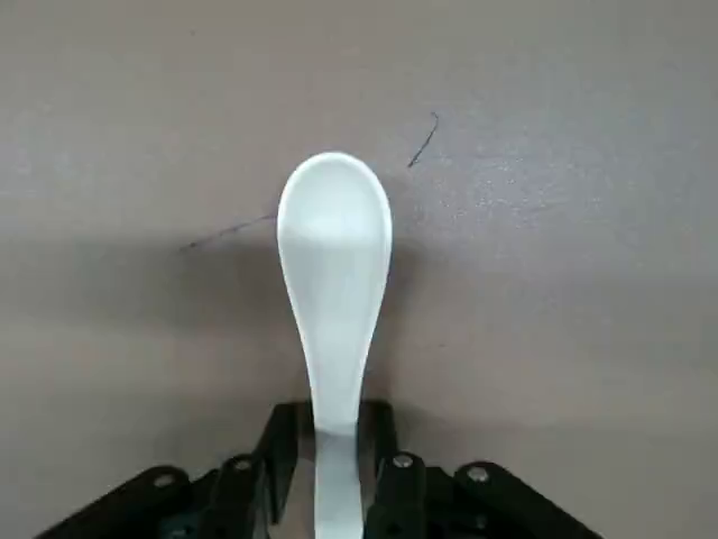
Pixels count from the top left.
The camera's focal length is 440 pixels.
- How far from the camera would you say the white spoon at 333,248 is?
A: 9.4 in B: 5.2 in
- B: 5.2 in
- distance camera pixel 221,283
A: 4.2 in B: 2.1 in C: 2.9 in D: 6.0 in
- D: 6.0 in
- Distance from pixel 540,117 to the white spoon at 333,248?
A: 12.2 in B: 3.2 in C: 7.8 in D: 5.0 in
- B: 3.2 in
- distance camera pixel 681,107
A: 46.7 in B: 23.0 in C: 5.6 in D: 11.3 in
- C: 5.6 in
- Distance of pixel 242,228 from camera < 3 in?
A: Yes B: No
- B: No
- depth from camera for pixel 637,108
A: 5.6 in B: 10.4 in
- A: 5.6 in
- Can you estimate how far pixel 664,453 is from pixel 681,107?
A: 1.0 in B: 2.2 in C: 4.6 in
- C: 4.6 in
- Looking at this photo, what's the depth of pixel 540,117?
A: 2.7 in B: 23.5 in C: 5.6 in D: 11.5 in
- C: 5.6 in
